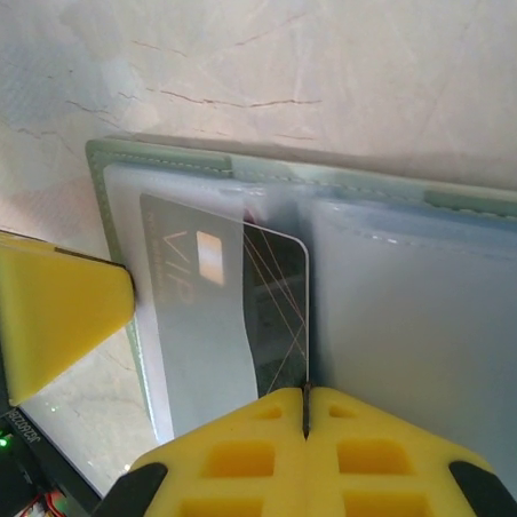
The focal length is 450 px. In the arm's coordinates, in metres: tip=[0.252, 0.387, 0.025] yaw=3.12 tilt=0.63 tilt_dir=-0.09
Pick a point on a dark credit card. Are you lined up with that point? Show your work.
Dark credit card: pixel (276, 300)
Going straight down, the gripper lands at: (341, 377)
Offset right in the picture: about -0.009 m
Offset up in the picture: about 0.023 m
Picture right, in the arm's axes = (cos(yaw), sin(yaw)) = (cos(3.12), sin(3.12)) = (-1.000, 0.022)
Picture up, in the arm's axes = (-sin(yaw), cos(yaw)) = (-0.022, -1.000)
Move = offset right * picture right + offset up * picture up = -0.009 * (-1.000, 0.022) + 0.023 * (-0.022, -1.000) = (0.008, -0.023) m
Goal = tip + move = (0.252, 0.387) + (0.008, -0.023) = (0.260, 0.364) m
Distance to move = sqrt(0.008^2 + (-0.023)^2) = 0.024 m
Lined up (within 0.02 m)? 0.024 >= 0.02, so no
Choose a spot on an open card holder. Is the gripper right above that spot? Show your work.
Open card holder: pixel (488, 312)
Going straight down, the gripper lands at: (341, 377)
Offset right in the picture: about 0.030 m
Offset up in the picture: about 0.033 m
Picture right, in the arm's axes = (cos(yaw), sin(yaw)) = (cos(3.12), sin(3.12)) = (-1.000, 0.022)
Picture up, in the arm's axes = (-sin(yaw), cos(yaw)) = (-0.022, -1.000)
Move = offset right * picture right + offset up * picture up = 0.030 * (-1.000, 0.022) + 0.033 * (-0.022, -1.000) = (-0.031, -0.032) m
Goal = tip + move = (0.252, 0.387) + (-0.031, -0.032) = (0.221, 0.355) m
Distance to move = sqrt((-0.031)^2 + (-0.032)^2) = 0.045 m
Lined up (within 0.02 m)? 0.045 >= 0.02, so no
